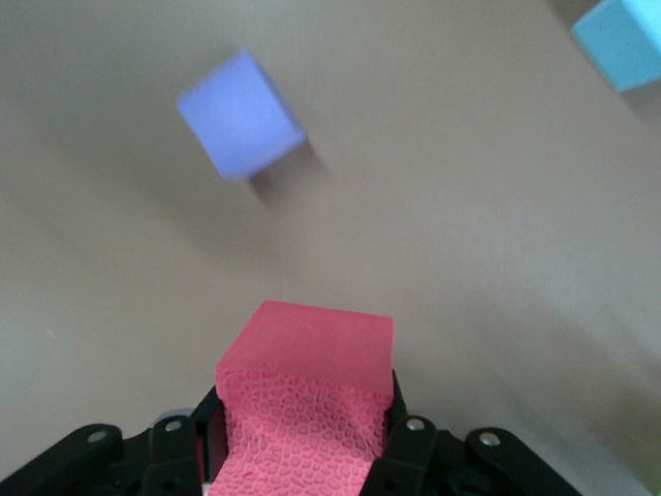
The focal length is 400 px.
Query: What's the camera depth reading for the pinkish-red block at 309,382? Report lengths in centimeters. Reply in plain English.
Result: Close to 12.9 centimeters.
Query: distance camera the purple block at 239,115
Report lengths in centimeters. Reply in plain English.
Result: I'd estimate 26.9 centimeters.
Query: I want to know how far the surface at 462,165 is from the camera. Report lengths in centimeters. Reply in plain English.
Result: Its depth is about 32.3 centimeters.
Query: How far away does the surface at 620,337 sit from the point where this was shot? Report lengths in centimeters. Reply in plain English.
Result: It's about 34.3 centimeters away.
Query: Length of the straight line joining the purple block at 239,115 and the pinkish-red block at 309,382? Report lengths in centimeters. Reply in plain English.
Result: I'd say 20.2 centimeters.
